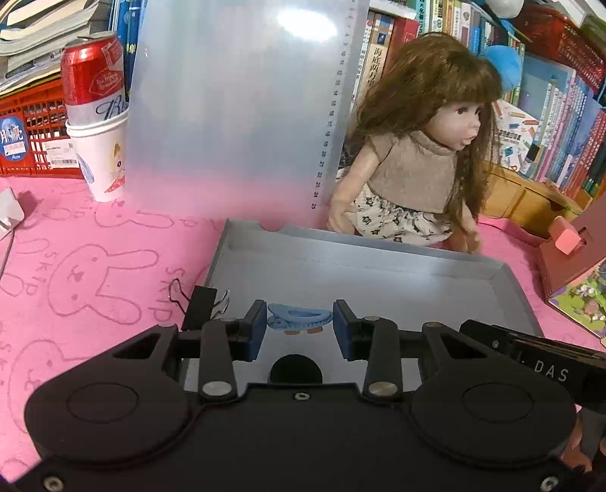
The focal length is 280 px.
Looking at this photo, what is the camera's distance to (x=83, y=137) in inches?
8.00

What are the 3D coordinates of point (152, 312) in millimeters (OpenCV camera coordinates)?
(-113, 55, 187)

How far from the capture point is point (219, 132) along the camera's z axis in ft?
0.832

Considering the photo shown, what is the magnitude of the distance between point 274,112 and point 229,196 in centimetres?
9.6

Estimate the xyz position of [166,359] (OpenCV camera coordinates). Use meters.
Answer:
(-0.039, 0.035, 0.070)

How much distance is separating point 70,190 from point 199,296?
26.8cm

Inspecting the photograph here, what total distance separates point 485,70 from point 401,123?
0.352ft

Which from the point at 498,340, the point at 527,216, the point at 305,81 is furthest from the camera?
the point at 527,216

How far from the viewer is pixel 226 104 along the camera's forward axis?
24.2cm

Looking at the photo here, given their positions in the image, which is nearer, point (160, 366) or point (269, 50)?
point (160, 366)

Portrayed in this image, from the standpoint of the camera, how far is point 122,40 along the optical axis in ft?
0.664

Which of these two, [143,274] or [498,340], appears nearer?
[498,340]

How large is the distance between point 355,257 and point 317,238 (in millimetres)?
39

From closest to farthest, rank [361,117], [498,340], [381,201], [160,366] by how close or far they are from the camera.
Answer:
[160,366] < [498,340] < [361,117] < [381,201]

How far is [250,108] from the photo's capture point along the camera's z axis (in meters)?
0.246

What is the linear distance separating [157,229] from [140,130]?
10.6cm

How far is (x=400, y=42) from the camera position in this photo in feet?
0.820

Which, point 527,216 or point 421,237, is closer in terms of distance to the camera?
point 421,237

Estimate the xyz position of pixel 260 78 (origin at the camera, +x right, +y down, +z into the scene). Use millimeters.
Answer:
(-38, -151, 233)

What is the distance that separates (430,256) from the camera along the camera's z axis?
0.829 ft

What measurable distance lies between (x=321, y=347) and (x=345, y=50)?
259mm

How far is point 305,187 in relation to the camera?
0.278m

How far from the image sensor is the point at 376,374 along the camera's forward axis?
6.5 cm
